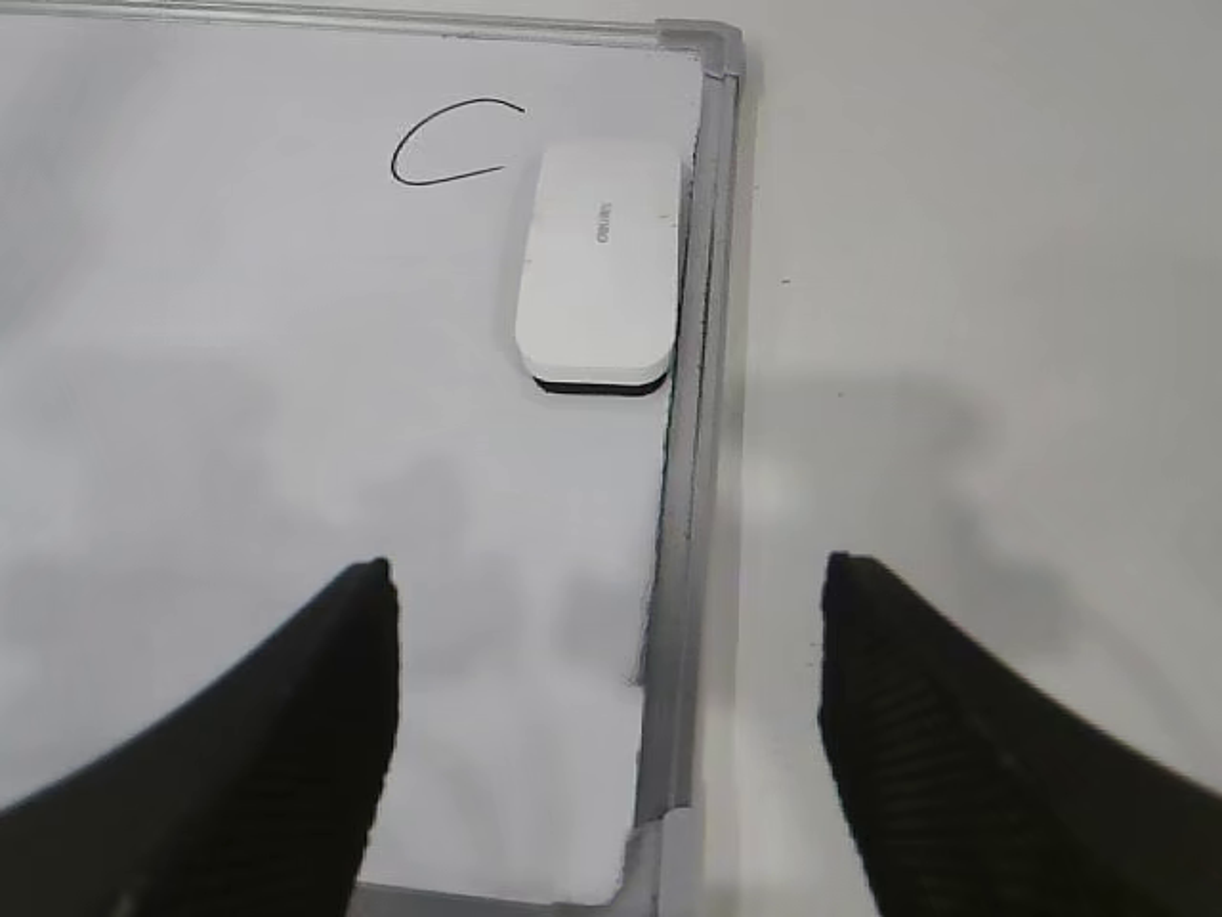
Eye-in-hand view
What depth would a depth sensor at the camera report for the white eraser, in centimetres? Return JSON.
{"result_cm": 40.7}
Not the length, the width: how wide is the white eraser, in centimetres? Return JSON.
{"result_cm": 6.7}
